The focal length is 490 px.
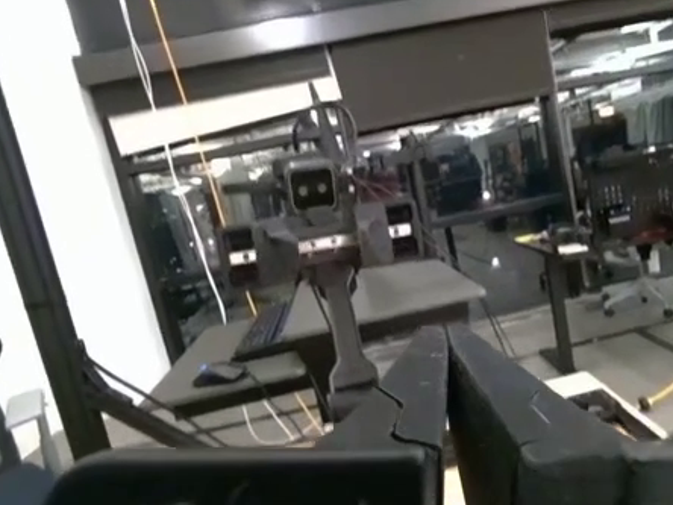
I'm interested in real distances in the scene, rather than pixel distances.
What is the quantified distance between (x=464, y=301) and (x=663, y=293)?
3.14m

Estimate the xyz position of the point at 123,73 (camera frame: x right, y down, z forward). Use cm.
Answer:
(-137.7, -117.3, 342.6)

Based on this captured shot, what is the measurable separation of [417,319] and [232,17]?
3011 mm

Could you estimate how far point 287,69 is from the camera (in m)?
3.45

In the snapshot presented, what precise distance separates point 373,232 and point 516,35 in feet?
11.47

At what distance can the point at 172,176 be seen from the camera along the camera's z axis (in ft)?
11.88

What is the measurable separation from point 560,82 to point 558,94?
0.09 meters

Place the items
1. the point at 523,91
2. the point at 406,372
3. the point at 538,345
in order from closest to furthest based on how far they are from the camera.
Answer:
the point at 406,372, the point at 538,345, the point at 523,91

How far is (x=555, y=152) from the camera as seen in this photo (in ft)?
11.49

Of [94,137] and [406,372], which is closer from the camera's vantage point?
[406,372]

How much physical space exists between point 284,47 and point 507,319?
8.330 feet

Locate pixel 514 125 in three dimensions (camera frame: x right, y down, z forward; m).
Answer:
(1.331, -0.953, 3.524)

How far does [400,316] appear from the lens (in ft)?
3.48

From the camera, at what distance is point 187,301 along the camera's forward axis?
12.249 feet

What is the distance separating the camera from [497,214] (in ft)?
11.77

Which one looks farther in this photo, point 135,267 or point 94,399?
point 135,267

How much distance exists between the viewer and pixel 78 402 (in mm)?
674

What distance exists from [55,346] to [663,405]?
244.2 centimetres

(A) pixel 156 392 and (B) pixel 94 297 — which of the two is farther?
(B) pixel 94 297

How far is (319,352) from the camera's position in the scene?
1074 millimetres

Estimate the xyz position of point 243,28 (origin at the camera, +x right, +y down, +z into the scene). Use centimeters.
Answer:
(-60.4, -148.9, 337.0)

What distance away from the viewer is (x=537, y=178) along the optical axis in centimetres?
357.8

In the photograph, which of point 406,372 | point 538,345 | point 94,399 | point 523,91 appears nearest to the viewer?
point 406,372
